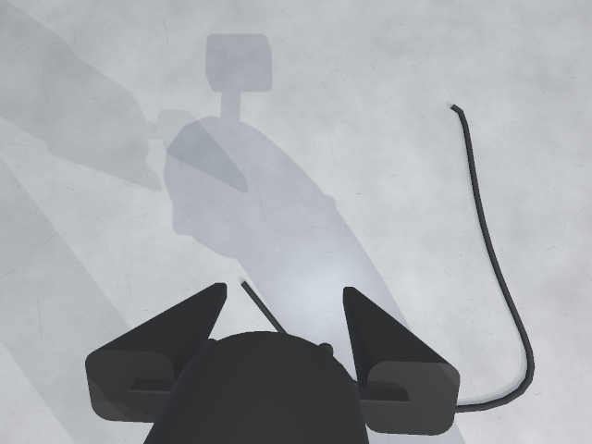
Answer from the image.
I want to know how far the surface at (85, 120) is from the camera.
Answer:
0.291 m
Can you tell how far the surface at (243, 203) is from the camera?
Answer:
0.273 m
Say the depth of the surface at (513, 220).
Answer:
0.268 m
